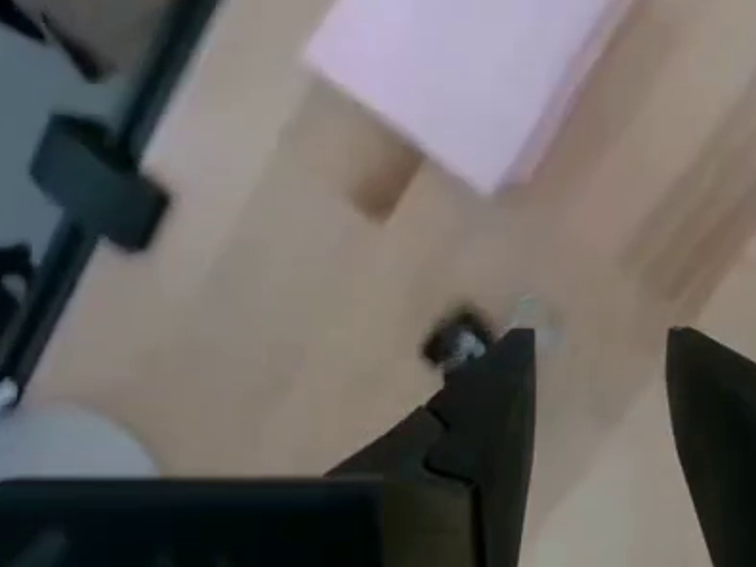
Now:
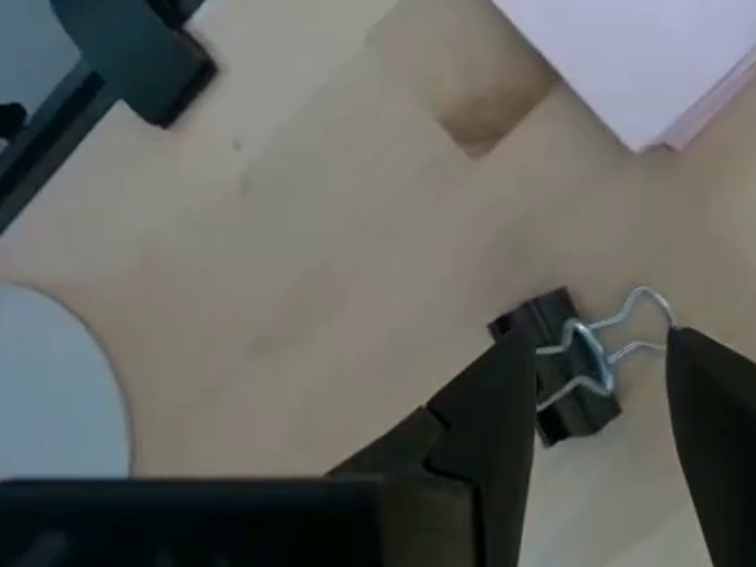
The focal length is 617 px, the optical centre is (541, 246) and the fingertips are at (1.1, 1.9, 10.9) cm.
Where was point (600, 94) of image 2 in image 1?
[454, 150]
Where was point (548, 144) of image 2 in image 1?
[430, 200]
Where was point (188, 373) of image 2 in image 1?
[209, 441]
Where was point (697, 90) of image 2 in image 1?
[521, 137]
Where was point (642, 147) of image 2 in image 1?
[494, 187]
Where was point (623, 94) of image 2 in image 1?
[471, 146]
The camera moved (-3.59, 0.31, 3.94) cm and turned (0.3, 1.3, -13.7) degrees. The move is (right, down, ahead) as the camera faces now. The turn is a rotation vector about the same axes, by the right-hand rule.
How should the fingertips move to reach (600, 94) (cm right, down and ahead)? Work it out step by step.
In image 1: (454, 150)
Lens distortion: small
With the camera's turn undone = (454, 150) rotated by (-0.3, -1.3, 13.7) degrees = (465, 133)
Disparity in x = 465 − 600 = -135 px
Pixels from centre = 465 − 541 = -76 px
Depth = (focal length × move right − pixels from centre × move ahead) ÷ disparity = (617 × (-3.59) − (-76) × 3.94) ÷ (-135) = (-2215.03 − (-299.44)) ÷ (-135) = -1915.59 ÷ (-135) = 14.2 cm
Right of the camera = (x − centre x) × depth ÷ focal length = (600 − 541) × 14.2 ÷ 617 = 1.4 cm
Down from the camera = (y − centre y) × depth ÷ focal length = (94 − 246) × 14.2 ÷ 617 = -3.5 cm
From the fingertips = (right, down, depth) − fingertips = (1.4, -3.5, 14.2) − (1.1, 1.9, 10.9) = (0.3, -5.4, 3.3) cm
Between the fingers? no
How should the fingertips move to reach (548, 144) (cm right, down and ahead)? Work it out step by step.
In image 1: (430, 200)
Lens distortion: small
With the camera's turn undone = (430, 200) rotated by (-0.3, -1.3, 13.7) degrees = (429, 176)
Disparity in x = 429 − 548 = -119 px
Pixels from centre = 429 − 541 = -112 px
Depth = (focal length × move right − pixels from centre × move ahead) ÷ disparity = (617 × (-3.59) − (-112) × 3.94) ÷ (-119) = (-2215.03 − (-441.28)) ÷ (-119) = -1773.75 ÷ (-119) = 14.9 cm
Right of the camera = (x − centre x) × depth ÷ focal length = (548 − 541) × 14.9 ÷ 617 = 0.2 cm
Down from the camera = (y − centre y) × depth ÷ focal length = (144 − 246) × 14.9 ÷ 617 = -2.5 cm
From the fingertips = (right, down, depth) − fingertips = (0.2, -2.5, 14.9) − (1.1, 1.9, 10.9) = (-0.9, -4.4, 4.0) cm
Between the fingers? no
